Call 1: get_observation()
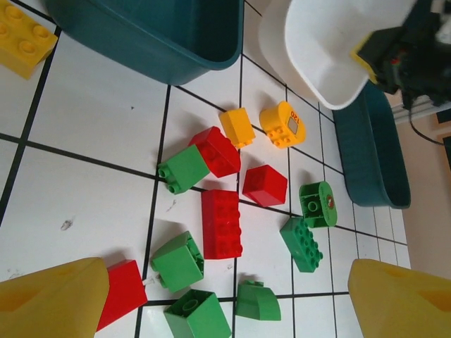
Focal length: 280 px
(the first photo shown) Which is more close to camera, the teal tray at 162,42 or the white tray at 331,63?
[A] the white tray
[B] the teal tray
[B]
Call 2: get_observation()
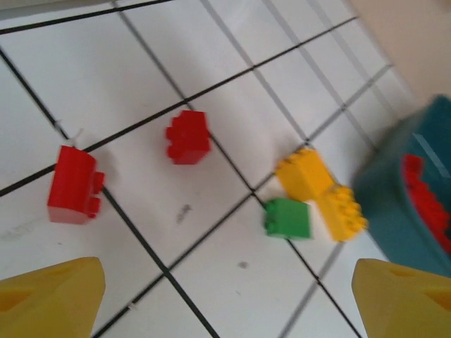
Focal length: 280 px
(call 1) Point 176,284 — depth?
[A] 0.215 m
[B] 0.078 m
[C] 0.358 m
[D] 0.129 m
[A]
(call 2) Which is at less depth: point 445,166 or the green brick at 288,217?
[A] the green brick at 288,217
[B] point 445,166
[A]
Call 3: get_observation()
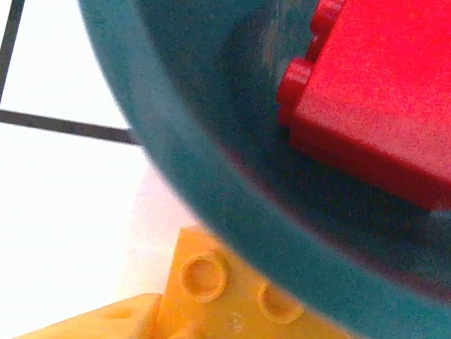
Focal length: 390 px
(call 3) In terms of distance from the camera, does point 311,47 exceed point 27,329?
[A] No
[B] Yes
[A]
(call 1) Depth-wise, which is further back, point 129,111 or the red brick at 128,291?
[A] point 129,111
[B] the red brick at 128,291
[A]
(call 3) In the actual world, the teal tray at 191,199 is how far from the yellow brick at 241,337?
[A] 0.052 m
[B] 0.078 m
[A]
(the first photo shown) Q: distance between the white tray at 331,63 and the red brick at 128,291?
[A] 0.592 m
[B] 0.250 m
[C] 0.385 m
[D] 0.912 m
[C]
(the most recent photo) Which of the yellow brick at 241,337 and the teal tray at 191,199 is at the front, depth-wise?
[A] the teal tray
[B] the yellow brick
[A]
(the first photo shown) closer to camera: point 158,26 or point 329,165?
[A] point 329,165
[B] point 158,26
[B]
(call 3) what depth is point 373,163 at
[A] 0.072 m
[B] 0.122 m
[A]
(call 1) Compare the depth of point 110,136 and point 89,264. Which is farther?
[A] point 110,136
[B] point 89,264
[A]
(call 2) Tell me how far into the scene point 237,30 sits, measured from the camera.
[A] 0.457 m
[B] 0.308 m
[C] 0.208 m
[B]
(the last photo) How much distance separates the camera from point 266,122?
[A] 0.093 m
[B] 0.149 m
[A]
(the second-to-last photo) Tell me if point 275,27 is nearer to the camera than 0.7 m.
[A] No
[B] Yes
[B]
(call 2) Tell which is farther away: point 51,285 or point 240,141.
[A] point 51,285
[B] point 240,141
[B]
